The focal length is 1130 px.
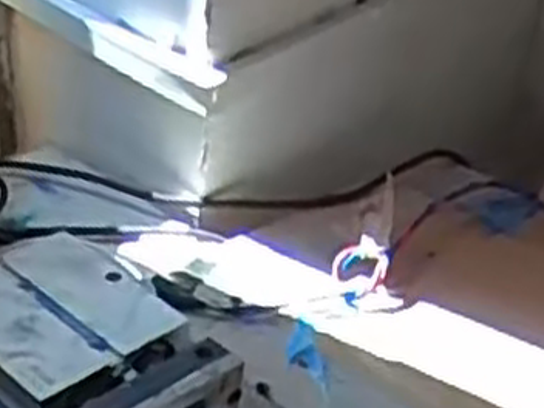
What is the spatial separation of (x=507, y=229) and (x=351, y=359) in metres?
0.20

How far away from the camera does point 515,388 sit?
0.69 m

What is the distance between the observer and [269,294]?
67.5 cm

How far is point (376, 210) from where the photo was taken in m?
0.71

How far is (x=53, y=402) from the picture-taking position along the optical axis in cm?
52.9

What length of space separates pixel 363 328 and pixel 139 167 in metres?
0.21

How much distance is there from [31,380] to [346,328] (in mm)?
209

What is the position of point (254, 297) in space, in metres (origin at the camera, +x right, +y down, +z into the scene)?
(-0.011, 0.056, 0.673)

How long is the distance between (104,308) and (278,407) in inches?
4.16

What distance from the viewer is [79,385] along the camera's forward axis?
0.54 m

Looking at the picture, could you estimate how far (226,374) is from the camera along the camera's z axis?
21.75 inches

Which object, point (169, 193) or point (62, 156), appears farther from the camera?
point (62, 156)

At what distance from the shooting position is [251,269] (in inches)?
27.55

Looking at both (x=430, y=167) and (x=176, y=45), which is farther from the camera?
(x=430, y=167)

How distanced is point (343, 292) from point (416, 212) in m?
0.09

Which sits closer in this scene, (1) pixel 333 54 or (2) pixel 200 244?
(2) pixel 200 244

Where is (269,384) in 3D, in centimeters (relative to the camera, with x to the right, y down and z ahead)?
(-0.1, 9.7, 60.7)

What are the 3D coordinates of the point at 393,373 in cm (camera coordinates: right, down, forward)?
(6.6, 9.3, 62.5)

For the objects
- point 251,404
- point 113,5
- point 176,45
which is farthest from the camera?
point 113,5

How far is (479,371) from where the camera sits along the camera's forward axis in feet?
2.24

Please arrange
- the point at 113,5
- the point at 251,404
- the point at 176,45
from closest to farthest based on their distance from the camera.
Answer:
the point at 251,404, the point at 176,45, the point at 113,5

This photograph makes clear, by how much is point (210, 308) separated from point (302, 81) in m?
0.29

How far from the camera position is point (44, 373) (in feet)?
1.77
